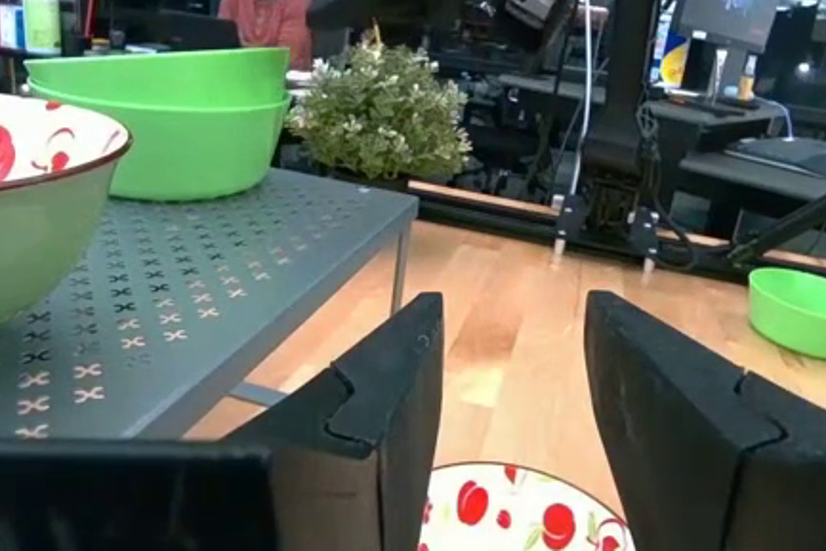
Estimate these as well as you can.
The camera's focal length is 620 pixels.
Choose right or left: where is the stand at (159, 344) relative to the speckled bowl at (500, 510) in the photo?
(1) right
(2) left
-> 2
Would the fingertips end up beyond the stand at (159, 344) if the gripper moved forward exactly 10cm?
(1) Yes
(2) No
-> 1
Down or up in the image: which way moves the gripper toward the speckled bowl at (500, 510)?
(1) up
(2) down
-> 2
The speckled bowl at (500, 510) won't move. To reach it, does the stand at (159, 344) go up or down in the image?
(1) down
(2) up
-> 1
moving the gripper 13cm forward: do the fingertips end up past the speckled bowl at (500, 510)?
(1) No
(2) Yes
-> 2
